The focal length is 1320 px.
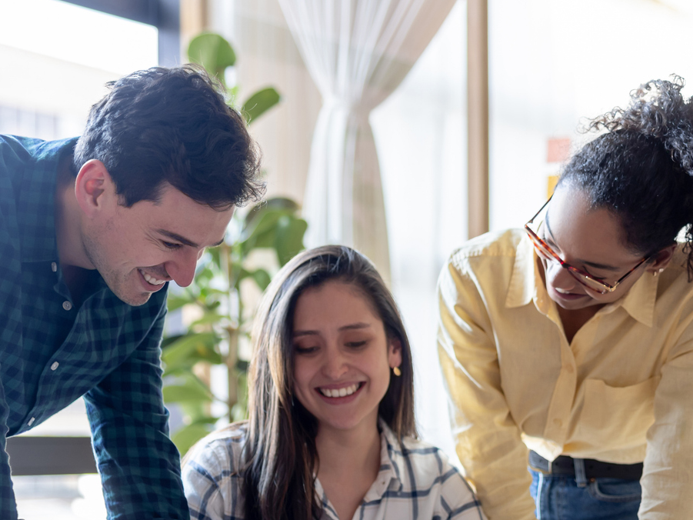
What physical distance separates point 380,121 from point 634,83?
732 mm

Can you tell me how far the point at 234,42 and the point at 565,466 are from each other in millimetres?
2267

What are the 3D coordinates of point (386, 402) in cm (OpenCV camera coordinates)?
(6, 21, 193)

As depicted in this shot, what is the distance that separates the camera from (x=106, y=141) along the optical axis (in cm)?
150

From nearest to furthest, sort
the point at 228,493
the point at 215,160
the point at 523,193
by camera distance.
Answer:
1. the point at 215,160
2. the point at 228,493
3. the point at 523,193

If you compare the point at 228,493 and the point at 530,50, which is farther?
the point at 530,50

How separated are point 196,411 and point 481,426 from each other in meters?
1.98

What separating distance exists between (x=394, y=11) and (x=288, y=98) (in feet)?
1.34

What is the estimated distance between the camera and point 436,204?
12.0 ft

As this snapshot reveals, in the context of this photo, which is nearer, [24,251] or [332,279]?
[24,251]

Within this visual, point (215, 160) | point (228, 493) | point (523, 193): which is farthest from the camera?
point (523, 193)

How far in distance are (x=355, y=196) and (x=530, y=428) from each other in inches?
70.5

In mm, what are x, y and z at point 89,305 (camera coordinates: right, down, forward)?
(-310, 55, 1611)

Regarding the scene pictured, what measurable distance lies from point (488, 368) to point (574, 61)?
5.86ft

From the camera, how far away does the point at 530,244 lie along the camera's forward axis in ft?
6.26

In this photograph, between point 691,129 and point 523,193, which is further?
point 523,193

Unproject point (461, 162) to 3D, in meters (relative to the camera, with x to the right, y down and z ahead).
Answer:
(0.32, -0.27, 3.63)

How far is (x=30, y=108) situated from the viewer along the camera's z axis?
3.73 m

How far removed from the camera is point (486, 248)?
1.96 meters

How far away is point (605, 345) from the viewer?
1.93 m

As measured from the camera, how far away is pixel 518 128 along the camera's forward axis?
11.7 feet

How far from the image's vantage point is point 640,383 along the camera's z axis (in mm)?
1943

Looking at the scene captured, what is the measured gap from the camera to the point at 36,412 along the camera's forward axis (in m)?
1.70
